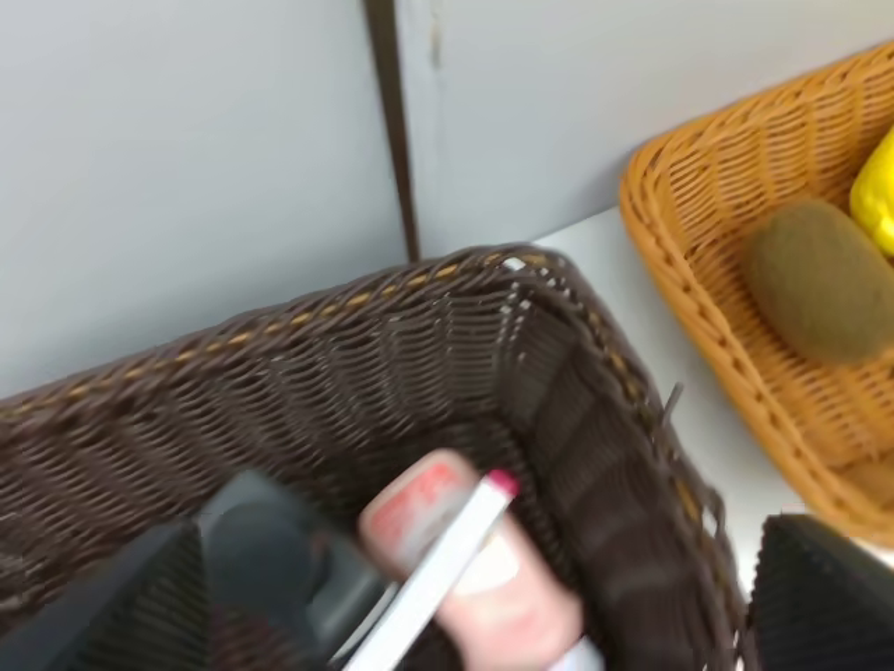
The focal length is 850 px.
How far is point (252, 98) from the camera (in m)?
0.286
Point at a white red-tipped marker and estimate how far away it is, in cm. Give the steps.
Position in the image: (440, 566)
Endpoints: (416, 566), (450, 591)
Size in the image = √((450 − 416)² + (591 − 566)²) = 42 px
True size ≈ 1.6 cm
Distance from the camera = focal length × true size ÷ size in the image = 850 × 1.6 ÷ 42 = 32.4 cm
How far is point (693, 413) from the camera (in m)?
0.394
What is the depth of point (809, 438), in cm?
37.7
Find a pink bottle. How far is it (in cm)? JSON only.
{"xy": [514, 610], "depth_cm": 32.4}
